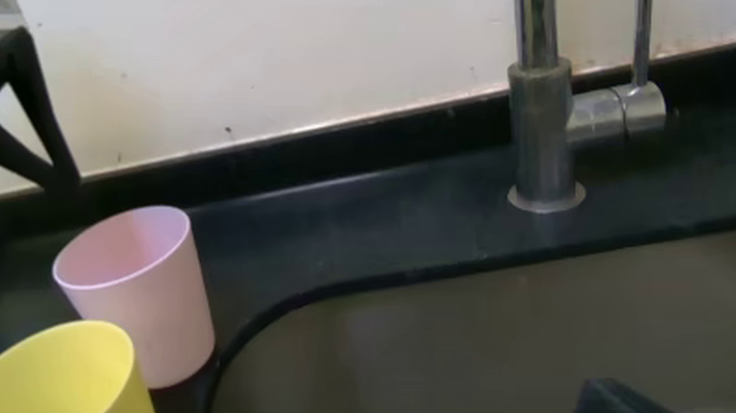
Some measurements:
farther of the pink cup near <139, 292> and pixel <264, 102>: pixel <264, 102>
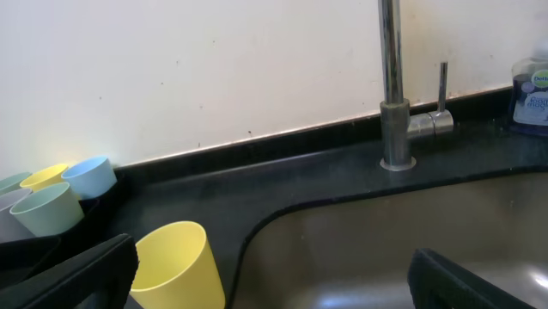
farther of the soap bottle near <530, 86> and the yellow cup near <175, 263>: soap bottle
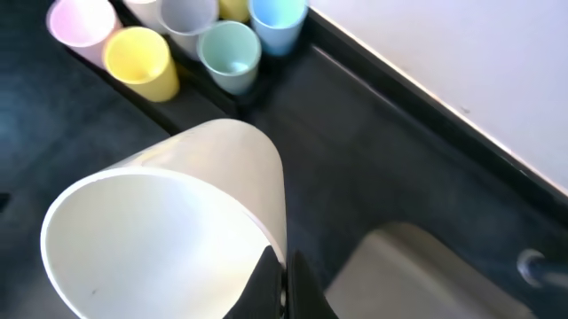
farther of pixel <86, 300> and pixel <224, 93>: pixel <224, 93>
